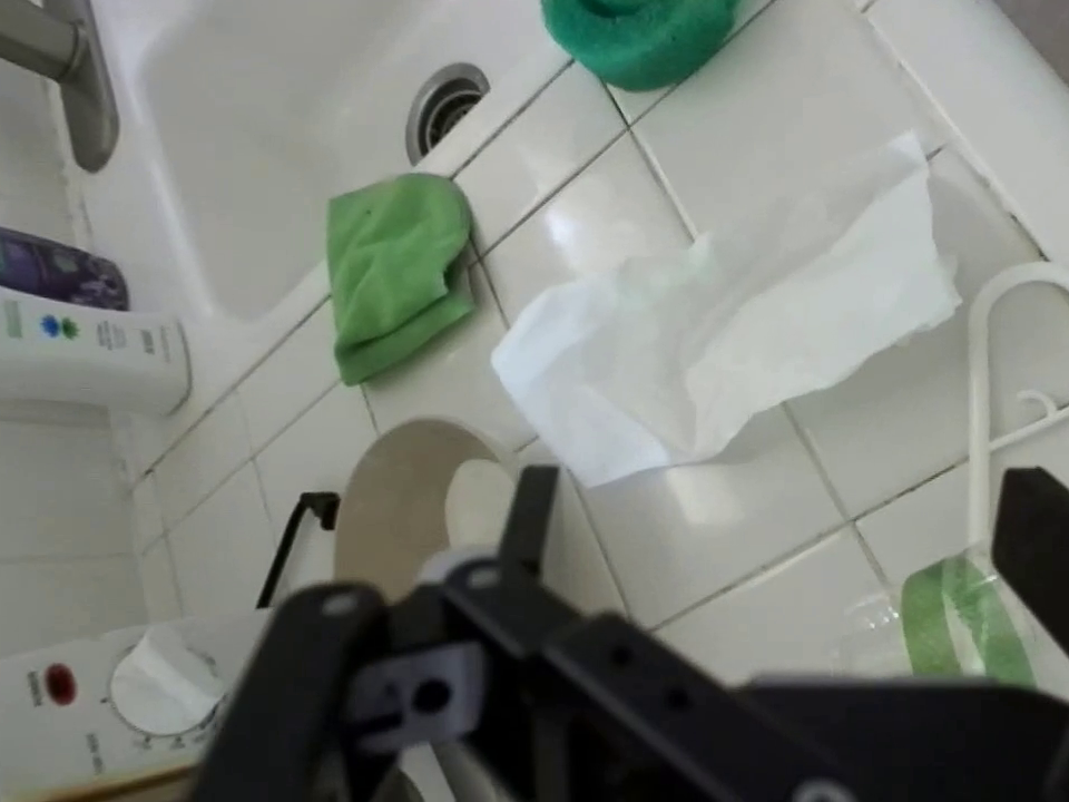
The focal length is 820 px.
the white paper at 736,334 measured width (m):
0.079
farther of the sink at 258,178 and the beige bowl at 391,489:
sink
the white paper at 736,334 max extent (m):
0.189
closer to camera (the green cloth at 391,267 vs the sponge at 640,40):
sponge
